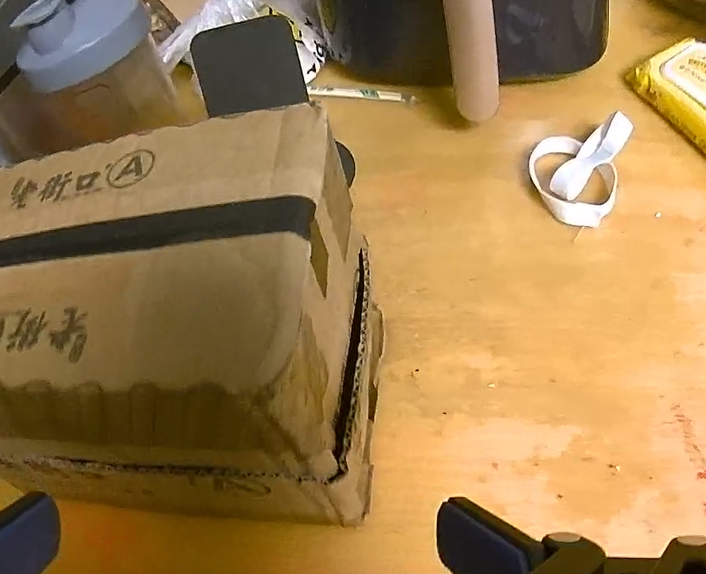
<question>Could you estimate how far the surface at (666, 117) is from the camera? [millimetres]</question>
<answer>424 millimetres</answer>
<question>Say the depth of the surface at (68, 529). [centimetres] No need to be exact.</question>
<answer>30 centimetres</answer>
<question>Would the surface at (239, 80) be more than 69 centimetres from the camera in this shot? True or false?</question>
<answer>false</answer>
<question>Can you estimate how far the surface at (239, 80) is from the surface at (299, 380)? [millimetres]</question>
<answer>240 millimetres</answer>
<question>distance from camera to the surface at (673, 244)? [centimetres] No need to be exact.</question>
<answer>36 centimetres</answer>
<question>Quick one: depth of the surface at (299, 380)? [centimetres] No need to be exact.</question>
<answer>18 centimetres</answer>
